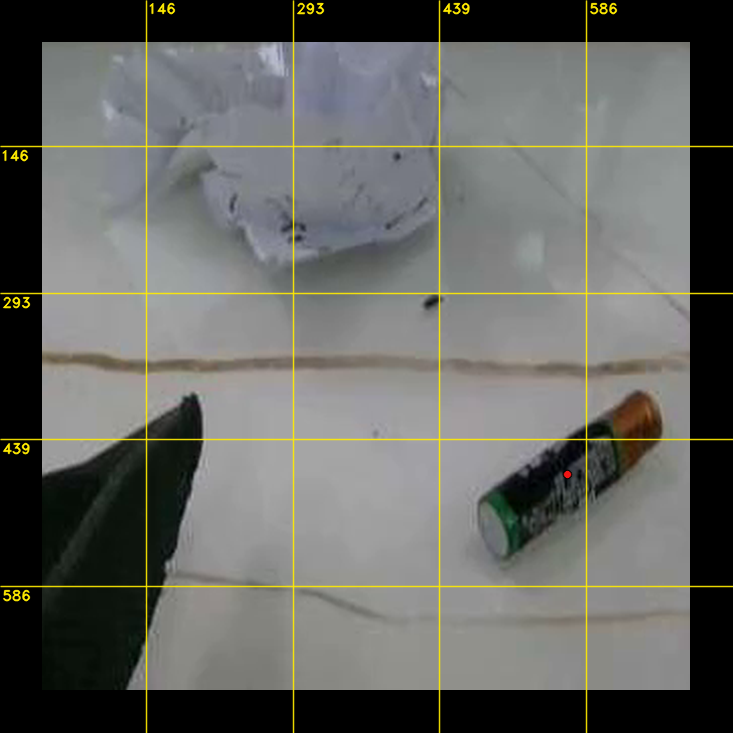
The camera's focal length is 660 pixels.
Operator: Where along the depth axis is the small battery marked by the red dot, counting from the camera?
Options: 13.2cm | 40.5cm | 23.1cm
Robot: 13.2cm
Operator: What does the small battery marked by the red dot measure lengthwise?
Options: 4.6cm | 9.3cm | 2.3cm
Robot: 4.6cm
